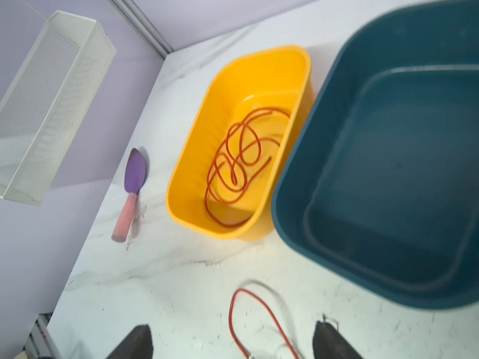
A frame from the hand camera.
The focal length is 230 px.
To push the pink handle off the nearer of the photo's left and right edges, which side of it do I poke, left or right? Right
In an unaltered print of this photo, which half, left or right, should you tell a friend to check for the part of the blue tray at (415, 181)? Right
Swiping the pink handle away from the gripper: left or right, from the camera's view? Left
